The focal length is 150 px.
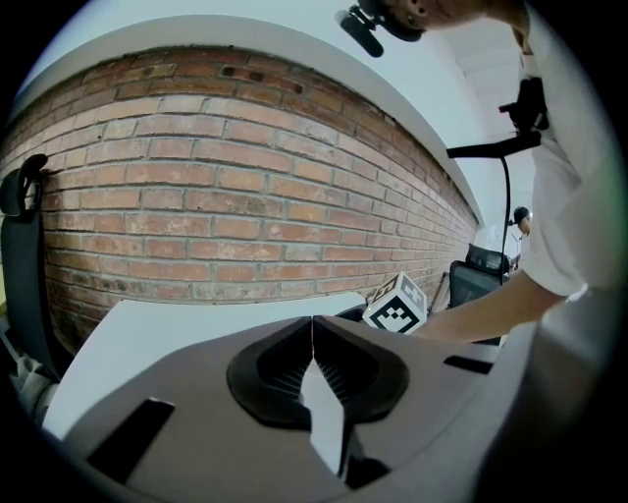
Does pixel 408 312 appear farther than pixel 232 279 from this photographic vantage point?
No

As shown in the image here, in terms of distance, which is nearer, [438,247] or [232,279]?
[232,279]

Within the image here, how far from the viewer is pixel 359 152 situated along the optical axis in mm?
423

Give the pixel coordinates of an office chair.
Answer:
(474, 284)

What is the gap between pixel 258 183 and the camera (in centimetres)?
33.4

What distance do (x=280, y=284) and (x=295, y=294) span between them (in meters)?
0.068

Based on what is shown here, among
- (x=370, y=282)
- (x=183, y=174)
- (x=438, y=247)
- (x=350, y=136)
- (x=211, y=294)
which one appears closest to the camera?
(x=183, y=174)

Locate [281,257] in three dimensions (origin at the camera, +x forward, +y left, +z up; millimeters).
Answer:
(412, 88, -24)

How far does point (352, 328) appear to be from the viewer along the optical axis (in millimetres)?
86

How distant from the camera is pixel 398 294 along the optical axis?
173mm

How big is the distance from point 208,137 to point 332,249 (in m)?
0.459

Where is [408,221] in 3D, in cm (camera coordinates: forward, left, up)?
(62.5, -45.8, 13.3)

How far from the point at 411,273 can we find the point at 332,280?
22.83 inches

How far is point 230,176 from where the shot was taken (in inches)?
11.87

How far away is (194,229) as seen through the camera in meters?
0.298

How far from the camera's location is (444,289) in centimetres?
113.1

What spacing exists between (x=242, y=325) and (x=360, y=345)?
1.143 feet

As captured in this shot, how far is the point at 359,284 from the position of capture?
585mm
